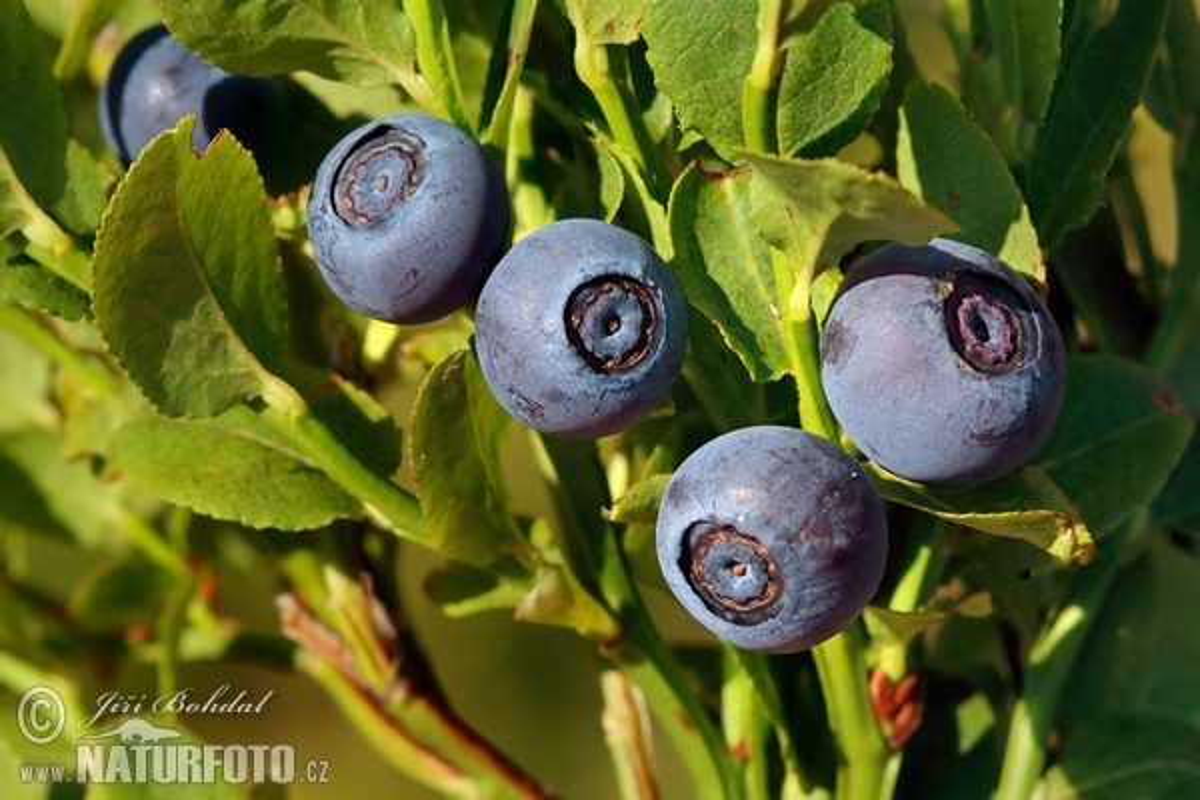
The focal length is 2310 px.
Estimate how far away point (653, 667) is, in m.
0.098
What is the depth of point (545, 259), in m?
0.081
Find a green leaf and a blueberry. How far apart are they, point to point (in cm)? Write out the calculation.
Green leaf: pixel (1073, 465), depth ≈ 9.5 cm
Blueberry: pixel (943, 363), depth ≈ 8.0 cm
Difference across the image ≈ 0.9 cm
Depth difference = 9.5 - 8.0 = 1.5 cm
Total distance = √(difference across the image² + depth difference²) = √(0.9² + 1.5²) = 1.7 cm
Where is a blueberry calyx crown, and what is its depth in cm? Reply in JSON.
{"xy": [731, 573], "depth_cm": 8.0}
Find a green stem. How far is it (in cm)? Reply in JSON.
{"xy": [803, 347], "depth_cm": 8.3}
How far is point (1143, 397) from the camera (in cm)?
9.7
